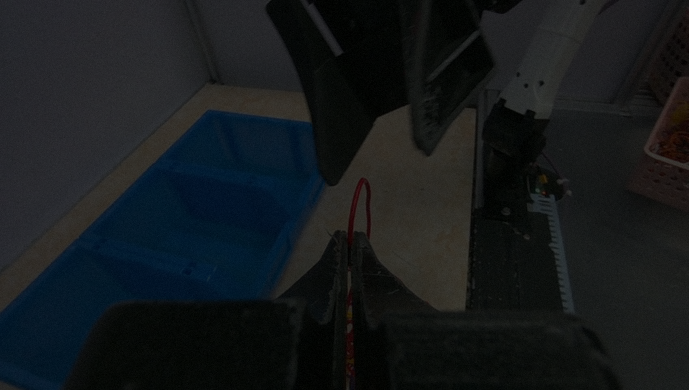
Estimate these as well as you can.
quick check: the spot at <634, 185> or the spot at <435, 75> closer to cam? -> spot at <435, 75>
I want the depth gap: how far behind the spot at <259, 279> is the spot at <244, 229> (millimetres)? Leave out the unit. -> 128
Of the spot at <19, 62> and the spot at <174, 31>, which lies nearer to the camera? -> spot at <19, 62>
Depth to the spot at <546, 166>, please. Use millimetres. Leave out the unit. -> 643
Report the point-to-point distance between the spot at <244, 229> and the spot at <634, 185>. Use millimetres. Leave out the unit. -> 650
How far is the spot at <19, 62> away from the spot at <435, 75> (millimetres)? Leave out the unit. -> 711
